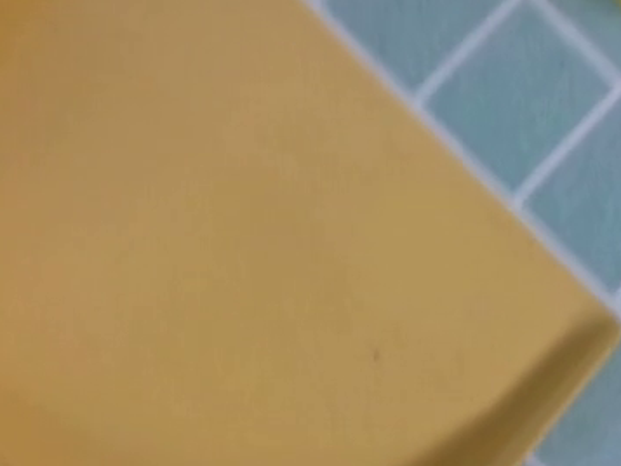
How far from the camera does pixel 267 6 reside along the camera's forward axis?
1.009ft

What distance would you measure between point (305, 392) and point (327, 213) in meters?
0.051

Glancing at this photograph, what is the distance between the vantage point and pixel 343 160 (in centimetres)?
30.1

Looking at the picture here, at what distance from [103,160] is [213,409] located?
0.246 ft

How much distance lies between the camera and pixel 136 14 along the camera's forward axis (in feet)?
1.003

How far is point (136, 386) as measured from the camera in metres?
0.289

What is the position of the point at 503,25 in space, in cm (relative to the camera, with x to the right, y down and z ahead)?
(5.6, -6.1, 30.9)

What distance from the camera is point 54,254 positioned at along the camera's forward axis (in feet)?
0.966

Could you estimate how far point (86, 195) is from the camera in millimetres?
297

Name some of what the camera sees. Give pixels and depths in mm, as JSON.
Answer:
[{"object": "dustpan", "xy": [200, 284], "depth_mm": 294}]

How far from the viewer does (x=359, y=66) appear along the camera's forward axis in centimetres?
30.6

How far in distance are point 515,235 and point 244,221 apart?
7.7cm

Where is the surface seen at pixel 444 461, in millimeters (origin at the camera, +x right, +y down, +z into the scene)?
(37, 63, 287)

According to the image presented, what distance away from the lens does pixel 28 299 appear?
0.292m

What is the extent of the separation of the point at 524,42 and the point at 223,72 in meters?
0.088
